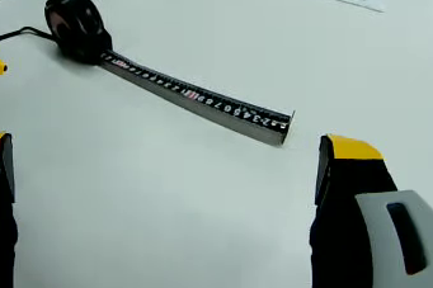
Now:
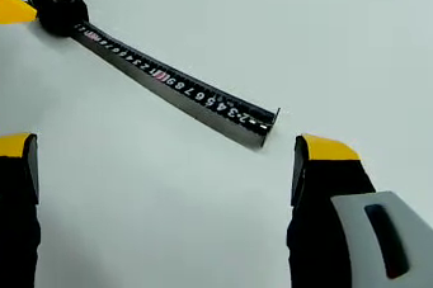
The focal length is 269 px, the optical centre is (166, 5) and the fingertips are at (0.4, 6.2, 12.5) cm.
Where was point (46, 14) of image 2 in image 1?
[72, 45]
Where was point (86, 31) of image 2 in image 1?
[113, 59]
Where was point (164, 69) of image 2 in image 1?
[193, 89]
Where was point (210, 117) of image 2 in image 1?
[238, 124]
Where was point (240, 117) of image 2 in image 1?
[263, 121]
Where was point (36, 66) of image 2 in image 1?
[63, 91]
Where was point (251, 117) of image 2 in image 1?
[272, 120]
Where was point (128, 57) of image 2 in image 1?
[159, 81]
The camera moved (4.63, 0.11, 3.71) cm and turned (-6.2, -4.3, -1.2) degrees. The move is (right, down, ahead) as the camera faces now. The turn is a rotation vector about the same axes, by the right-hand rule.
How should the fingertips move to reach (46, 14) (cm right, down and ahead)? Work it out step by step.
Match in image 1: (72, 45)
Lens distortion: too large to triangulate
Estimated depth: about 29.8 cm
Right of the camera: about -14.3 cm
Down from the camera: about 1.0 cm
From the fingertips = (right, down, depth) - fingertips = (-14.3, 1.0, 29.8) - (0.4, 6.2, 12.5) = (-14.7, -5.2, 17.3) cm
Between the fingers? no
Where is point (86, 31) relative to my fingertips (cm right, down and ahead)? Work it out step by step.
Match in image 1: (113, 59)
Lens distortion: small
With the camera's turn undone = (113, 59) rotated by (6.2, 4.3, 1.2) degrees = (134, 28)
Shift in x = 134 - 86 = 48 px
Pixels from centre = 134 - 166 = -32 px
Depth = (focal length * move right - pixels from centre * move ahead) / shift = (269 * 4.63 - (-32) * 3.71) / 48 = (1245.47 - (-118.72)) / 48 = 1364.19 / 48 = 28.4 cm
Right of the camera: about -8.7 cm
Down from the camera: about 2.8 cm
From the fingertips = (right, down, depth) - fingertips = (-8.7, 2.8, 28.4) - (0.4, 6.2, 12.5) = (-9.1, -3.4, 15.9) cm
Between the fingers? no
